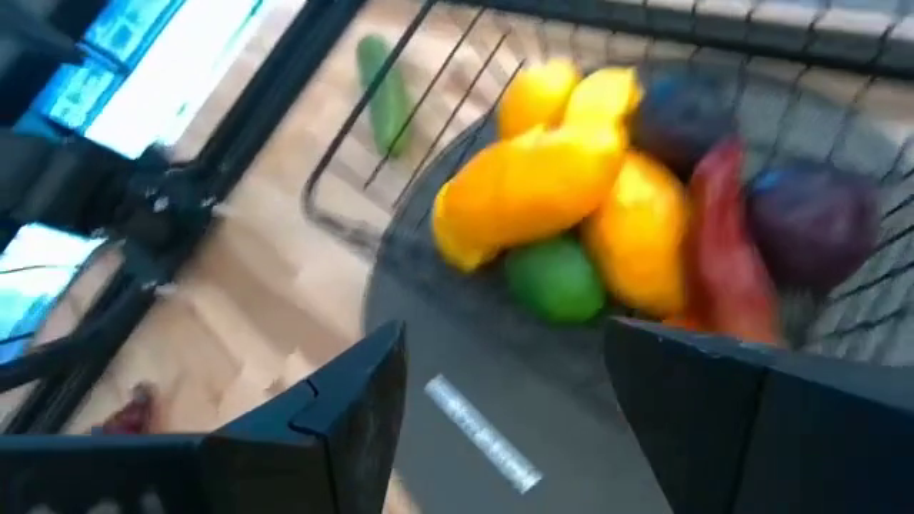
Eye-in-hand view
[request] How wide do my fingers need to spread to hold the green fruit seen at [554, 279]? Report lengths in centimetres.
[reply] 5.2 cm
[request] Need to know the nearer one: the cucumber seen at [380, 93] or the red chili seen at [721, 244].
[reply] the red chili
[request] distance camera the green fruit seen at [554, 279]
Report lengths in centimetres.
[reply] 27.2 cm
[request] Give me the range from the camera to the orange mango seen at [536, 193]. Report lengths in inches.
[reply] 10.3 in
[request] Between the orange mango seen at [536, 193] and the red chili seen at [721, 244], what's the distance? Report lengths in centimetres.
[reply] 9.7 cm
